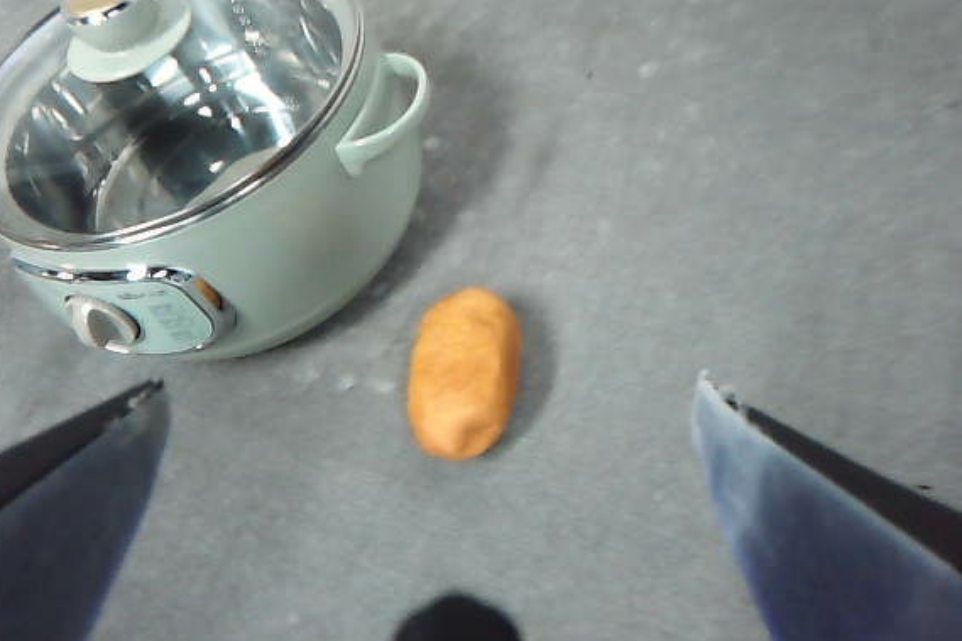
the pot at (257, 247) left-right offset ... 95 mm left
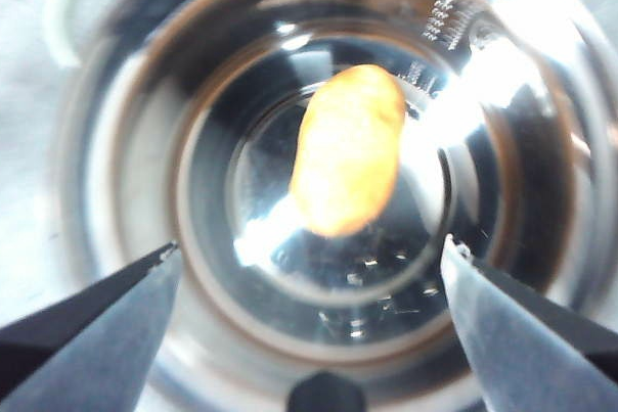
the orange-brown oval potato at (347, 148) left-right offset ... 12 mm right
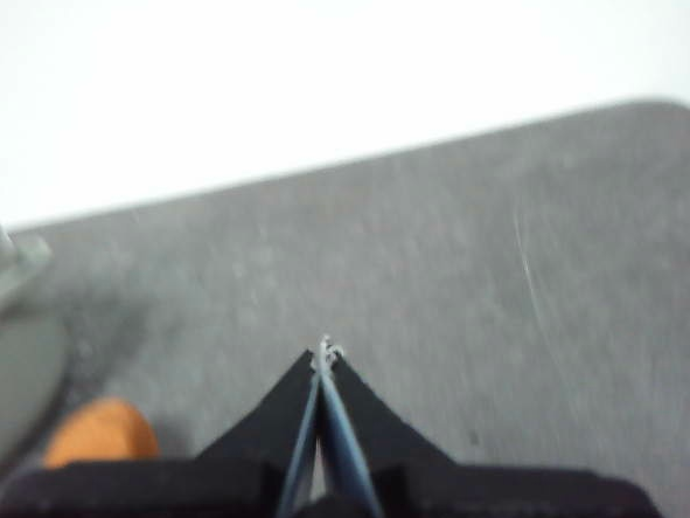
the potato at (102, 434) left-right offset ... 124 mm left
